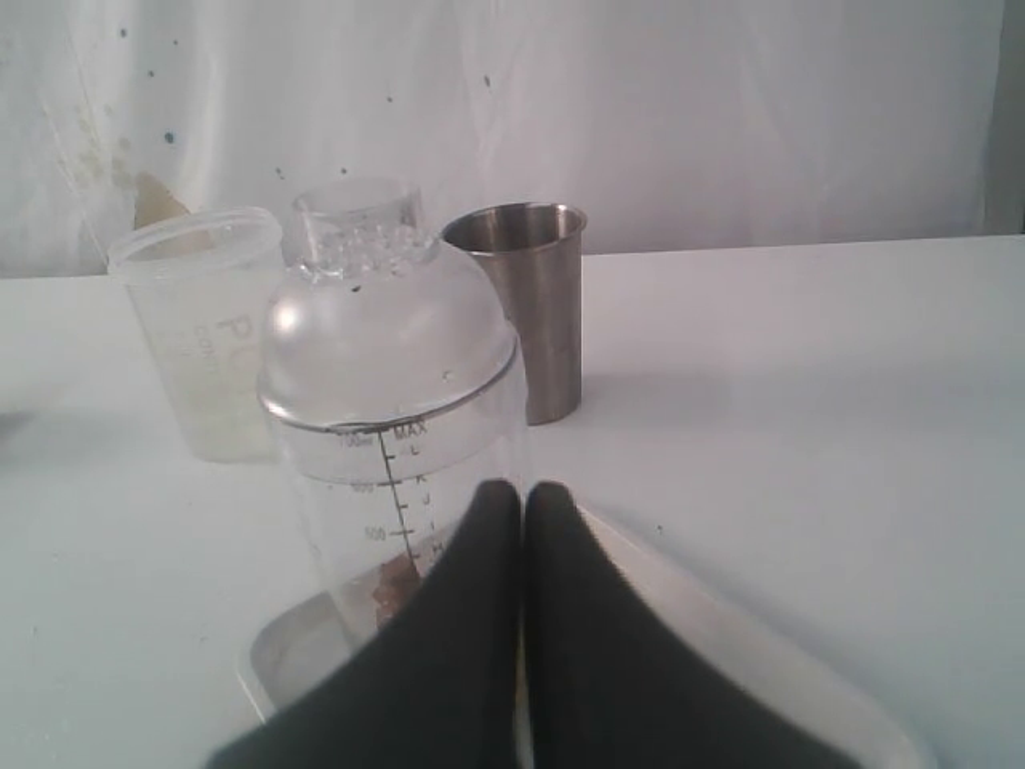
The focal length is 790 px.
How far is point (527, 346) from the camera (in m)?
0.470
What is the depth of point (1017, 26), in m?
0.635
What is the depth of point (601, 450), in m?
0.470
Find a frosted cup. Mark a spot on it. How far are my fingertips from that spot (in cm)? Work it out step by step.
Where the fingertips would meet: pixel (520, 569), depth ≈ 12.0 cm
Frosted cup: pixel (200, 273), depth ≈ 44.7 cm
Forward = object depth - fingertip depth = 44.7 - 12.0 = 32.7 cm
Right of the fingertips ≈ -17.6 cm
Down from the fingertips ≈ -7.6 cm
Straight-line distance = √(forward² + right² + down²) = √(32.7² + (-17.6)² + (-7.6)²) = 37.9 cm
